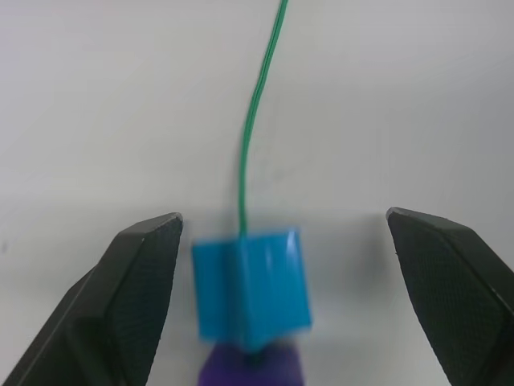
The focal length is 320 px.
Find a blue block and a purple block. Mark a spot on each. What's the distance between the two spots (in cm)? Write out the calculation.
Blue block: at (252, 301), depth ≈ 8.5 cm
Purple block: at (229, 367), depth ≈ 8.9 cm
Gap in the image plane ≈ 2.2 cm
Depth gap = 8.9 − 8.5 = 0.4 cm
Total distance = √(gap in the image plane² + depth gap²) = √(2.2² + 0.4²) = 2.2 cm
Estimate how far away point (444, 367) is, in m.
0.073
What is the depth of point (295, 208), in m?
0.106
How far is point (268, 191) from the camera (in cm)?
10.7
